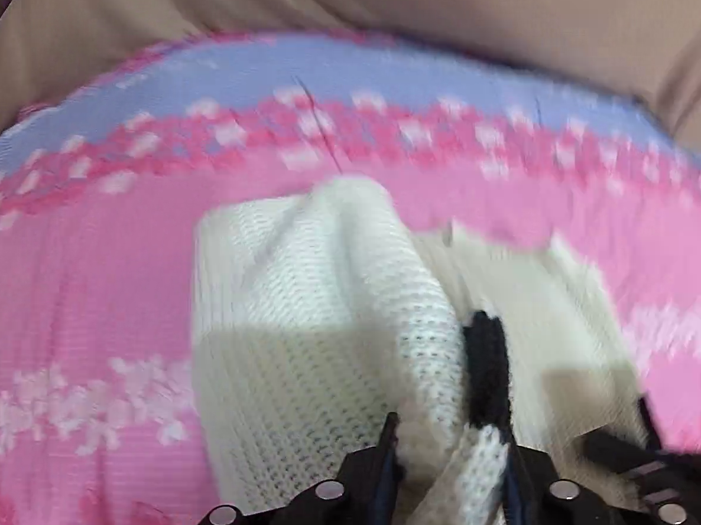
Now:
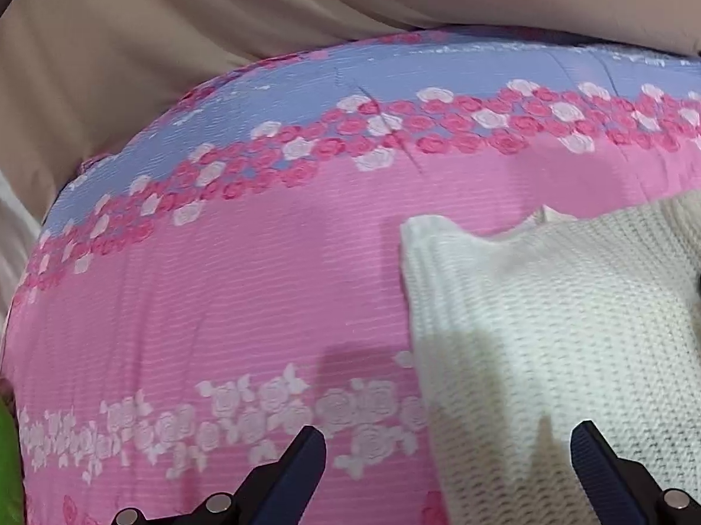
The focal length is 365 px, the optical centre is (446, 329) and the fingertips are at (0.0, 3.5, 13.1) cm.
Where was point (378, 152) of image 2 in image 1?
[305, 149]
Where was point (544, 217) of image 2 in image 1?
[451, 237]
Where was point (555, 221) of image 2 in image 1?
[460, 244]
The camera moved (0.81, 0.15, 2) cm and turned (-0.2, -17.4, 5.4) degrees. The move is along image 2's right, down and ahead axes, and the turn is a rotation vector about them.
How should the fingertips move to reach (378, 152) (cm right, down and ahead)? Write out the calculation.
Match in image 1: (305, 149)
Lens distortion: too large to triangulate
Depth by eye ≈ 30.1 cm
Right of the camera ≈ -6.2 cm
Down from the camera ≈ -16.2 cm
From the fingertips = (right, down, depth) − fingertips = (-6.2, -16.2, 30.1) − (0.0, 3.5, 13.1) = (-6.2, -19.7, 17.0) cm
If I closed now, would that point be between the fingertips? no
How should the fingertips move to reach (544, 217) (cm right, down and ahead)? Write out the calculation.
Match in image 1: (451, 237)
Lens distortion: too large to triangulate
Depth by eye ≈ 24.6 cm
Right of the camera ≈ 7.1 cm
Down from the camera ≈ -8.0 cm
From the fingertips = (right, down, depth) − fingertips = (7.1, -8.0, 24.6) − (0.0, 3.5, 13.1) = (7.1, -11.5, 11.5) cm
If I closed now, would that point be between the fingertips? no
